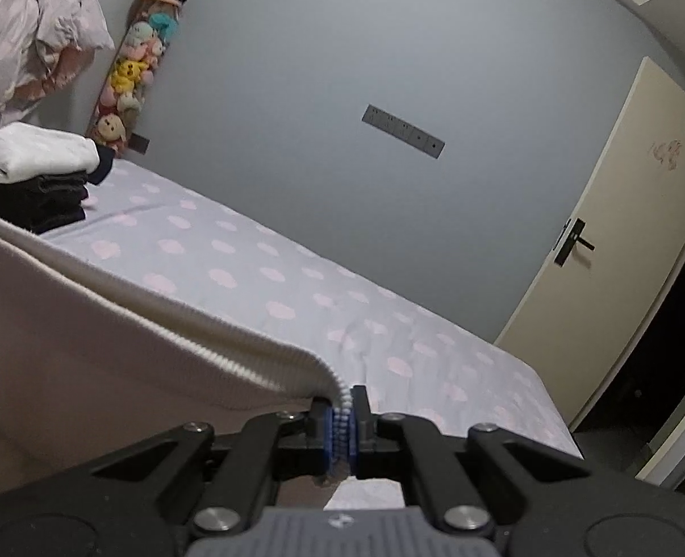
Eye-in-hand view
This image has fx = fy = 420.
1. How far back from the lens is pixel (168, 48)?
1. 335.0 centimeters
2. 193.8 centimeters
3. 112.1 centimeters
2
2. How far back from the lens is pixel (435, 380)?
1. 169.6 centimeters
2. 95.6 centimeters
2
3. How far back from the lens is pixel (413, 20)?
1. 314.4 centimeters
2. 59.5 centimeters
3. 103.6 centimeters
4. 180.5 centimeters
4
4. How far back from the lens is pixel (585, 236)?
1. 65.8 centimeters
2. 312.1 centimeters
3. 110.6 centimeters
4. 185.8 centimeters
4
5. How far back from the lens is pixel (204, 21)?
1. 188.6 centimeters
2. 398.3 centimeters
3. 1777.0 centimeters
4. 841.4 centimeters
1
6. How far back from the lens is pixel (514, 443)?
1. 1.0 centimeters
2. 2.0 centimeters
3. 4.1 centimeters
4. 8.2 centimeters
4
